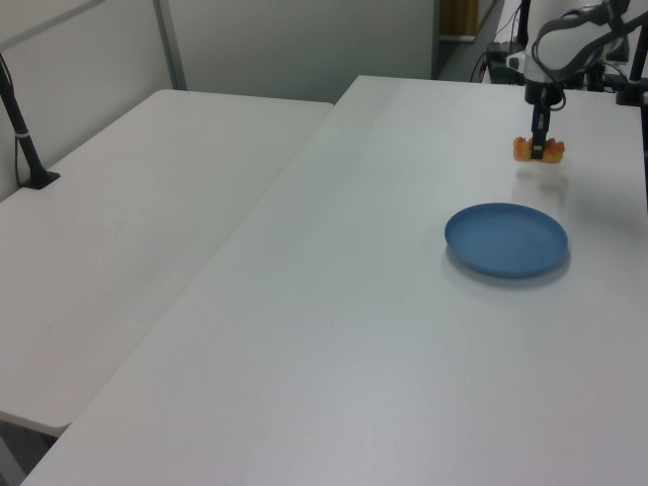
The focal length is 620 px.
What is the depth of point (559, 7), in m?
1.14
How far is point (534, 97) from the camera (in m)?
1.26
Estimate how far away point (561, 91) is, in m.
1.25
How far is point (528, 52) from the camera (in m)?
1.22
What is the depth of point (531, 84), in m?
1.25
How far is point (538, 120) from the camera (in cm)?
127.7
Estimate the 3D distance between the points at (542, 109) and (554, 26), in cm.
22.4
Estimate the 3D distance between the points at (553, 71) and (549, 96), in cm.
15.5
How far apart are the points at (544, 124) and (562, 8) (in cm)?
23.7
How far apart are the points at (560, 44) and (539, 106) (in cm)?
21.4
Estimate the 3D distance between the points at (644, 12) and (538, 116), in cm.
33.2
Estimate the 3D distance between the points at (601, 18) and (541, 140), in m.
0.33
